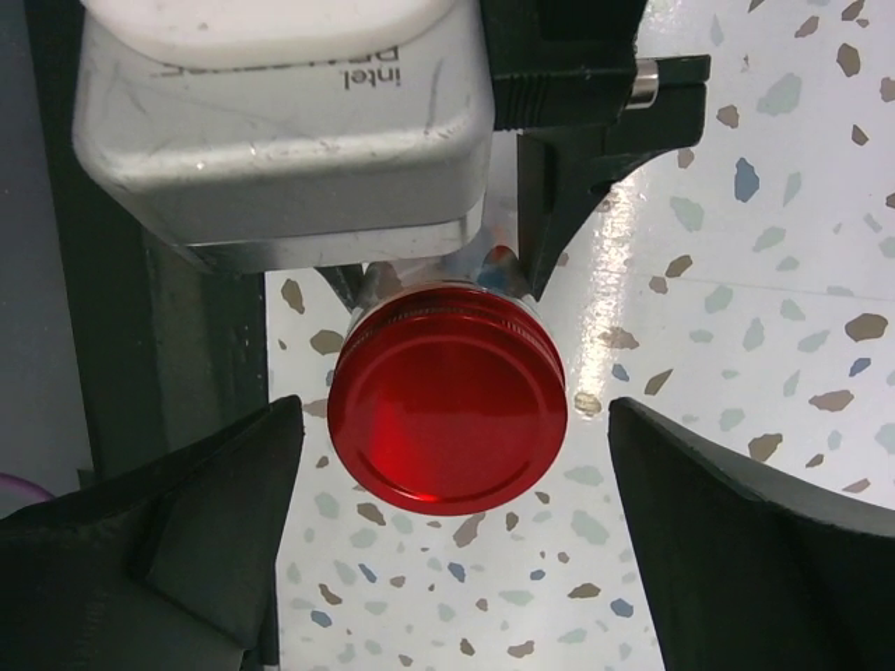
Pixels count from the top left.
- depth to the red lid at (445, 411) (inches): 5.5
